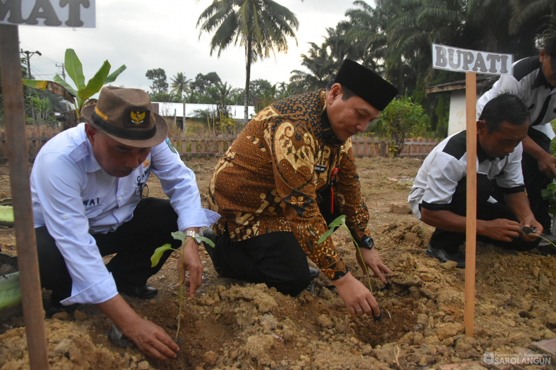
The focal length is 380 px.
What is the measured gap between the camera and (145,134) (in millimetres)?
1601

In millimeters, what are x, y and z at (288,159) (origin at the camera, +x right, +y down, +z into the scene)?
(51, -119, 1800)

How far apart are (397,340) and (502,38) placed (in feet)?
91.1

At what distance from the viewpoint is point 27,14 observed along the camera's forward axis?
0.95m

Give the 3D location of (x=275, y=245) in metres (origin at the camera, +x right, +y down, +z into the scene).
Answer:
(-0.01, 0.36, 2.23)

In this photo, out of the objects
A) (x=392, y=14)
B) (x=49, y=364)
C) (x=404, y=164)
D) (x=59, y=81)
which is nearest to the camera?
(x=49, y=364)

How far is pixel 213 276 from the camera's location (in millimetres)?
2625

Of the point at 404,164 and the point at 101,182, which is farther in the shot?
the point at 404,164

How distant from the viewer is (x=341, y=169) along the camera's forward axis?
242 cm

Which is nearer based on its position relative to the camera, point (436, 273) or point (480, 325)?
point (480, 325)

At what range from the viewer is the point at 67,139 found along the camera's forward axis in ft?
5.48

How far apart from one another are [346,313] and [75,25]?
180 cm

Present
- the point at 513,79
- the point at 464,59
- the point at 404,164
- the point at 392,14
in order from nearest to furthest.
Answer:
the point at 464,59 → the point at 513,79 → the point at 404,164 → the point at 392,14

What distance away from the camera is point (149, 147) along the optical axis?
1.62 m

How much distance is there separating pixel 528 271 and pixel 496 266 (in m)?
0.21

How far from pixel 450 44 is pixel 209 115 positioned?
57.0ft

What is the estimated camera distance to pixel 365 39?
3612 centimetres

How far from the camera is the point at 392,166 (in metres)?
9.83

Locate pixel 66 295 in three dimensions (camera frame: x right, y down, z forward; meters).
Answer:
(-1.07, 0.56, 1.91)

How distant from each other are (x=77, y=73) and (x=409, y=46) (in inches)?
1074

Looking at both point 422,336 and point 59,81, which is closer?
point 422,336

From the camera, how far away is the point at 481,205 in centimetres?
262

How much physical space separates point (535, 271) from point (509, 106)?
109 centimetres
